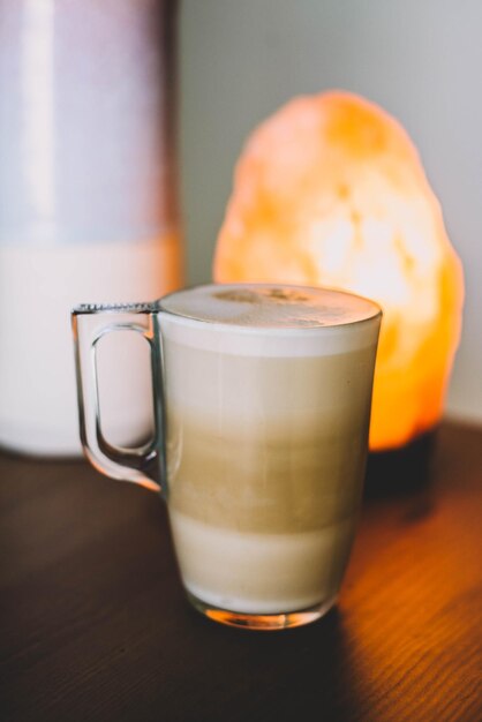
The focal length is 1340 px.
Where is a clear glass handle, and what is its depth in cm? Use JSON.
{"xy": [88, 393], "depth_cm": 51.4}
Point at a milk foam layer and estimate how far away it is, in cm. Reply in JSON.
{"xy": [268, 321], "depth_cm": 47.2}
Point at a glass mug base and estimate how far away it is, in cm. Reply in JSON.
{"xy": [263, 617], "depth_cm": 49.8}
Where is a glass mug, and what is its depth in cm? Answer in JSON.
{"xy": [246, 436], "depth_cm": 47.0}
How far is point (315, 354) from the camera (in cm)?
46.4
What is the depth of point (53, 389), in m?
0.65
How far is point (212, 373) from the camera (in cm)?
46.9
